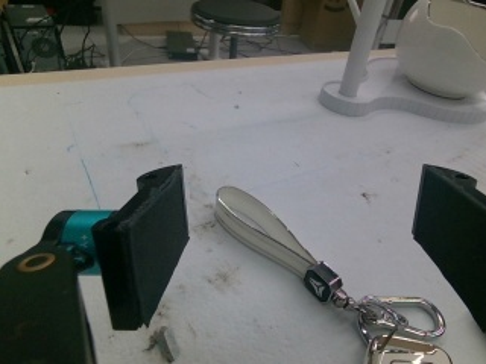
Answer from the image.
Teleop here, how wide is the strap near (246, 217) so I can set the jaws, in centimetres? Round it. 2 cm.
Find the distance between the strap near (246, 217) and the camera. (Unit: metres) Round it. 0.20 m.
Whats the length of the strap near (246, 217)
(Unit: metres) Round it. 0.07 m.
